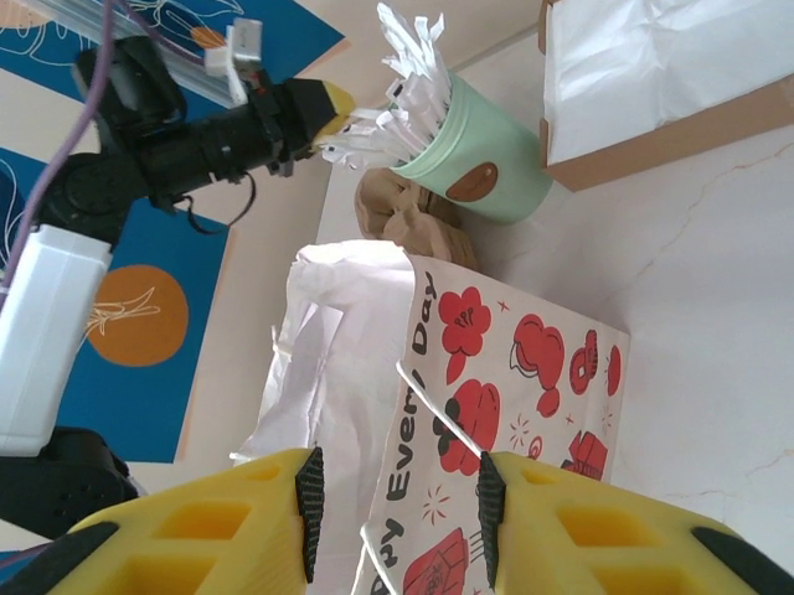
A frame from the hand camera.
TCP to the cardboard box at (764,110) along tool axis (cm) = 30.2
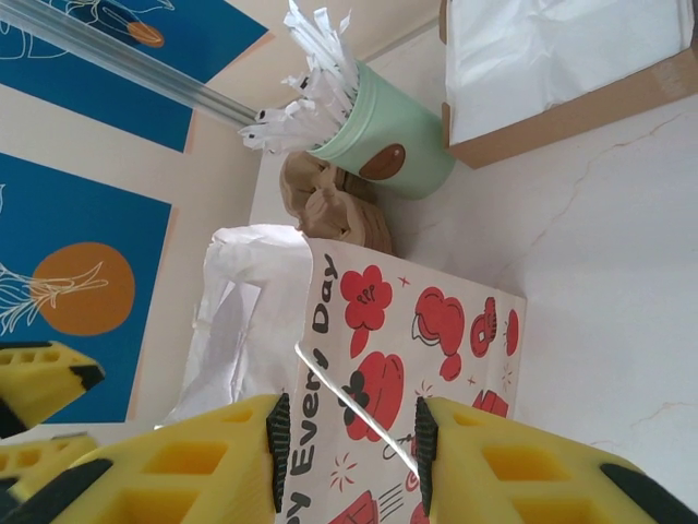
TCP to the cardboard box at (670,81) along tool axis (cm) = 27.9
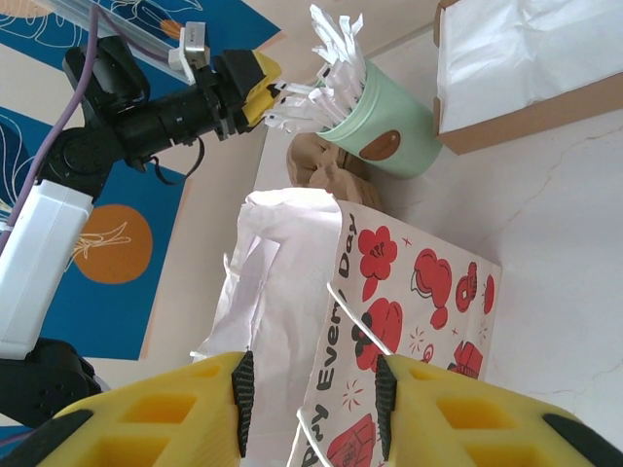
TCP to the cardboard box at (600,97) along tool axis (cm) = 30.8
